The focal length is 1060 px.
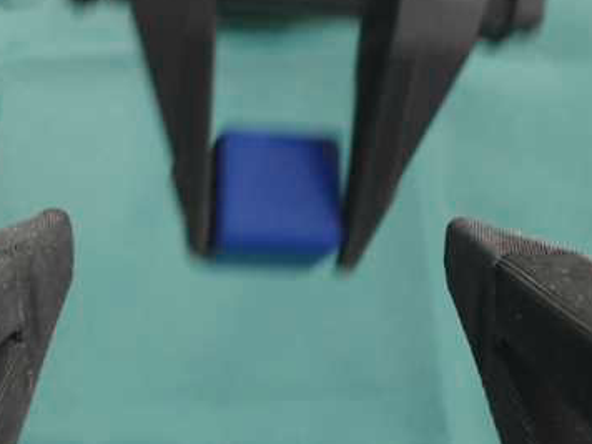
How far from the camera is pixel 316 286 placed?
20.82 inches

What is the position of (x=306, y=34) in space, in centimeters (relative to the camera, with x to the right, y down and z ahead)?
(0.7, -11.5, 64.8)

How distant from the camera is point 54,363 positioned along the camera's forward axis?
49.4 cm

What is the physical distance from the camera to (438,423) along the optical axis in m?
0.482

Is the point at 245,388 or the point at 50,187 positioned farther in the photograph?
the point at 50,187

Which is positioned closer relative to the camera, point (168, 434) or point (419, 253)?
point (168, 434)

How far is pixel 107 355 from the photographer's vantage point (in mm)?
498

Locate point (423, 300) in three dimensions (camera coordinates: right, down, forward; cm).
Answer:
(6.3, 3.8, 52.6)

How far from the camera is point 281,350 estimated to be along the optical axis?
505 millimetres

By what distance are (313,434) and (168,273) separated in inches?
4.44

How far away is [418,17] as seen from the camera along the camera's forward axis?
0.751ft

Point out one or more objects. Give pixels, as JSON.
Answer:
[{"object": "block", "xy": [276, 193]}]

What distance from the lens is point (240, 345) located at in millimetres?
505

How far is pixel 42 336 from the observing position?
0.494ft

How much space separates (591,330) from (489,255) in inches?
1.30

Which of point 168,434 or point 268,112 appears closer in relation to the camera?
point 168,434

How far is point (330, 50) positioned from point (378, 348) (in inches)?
8.31
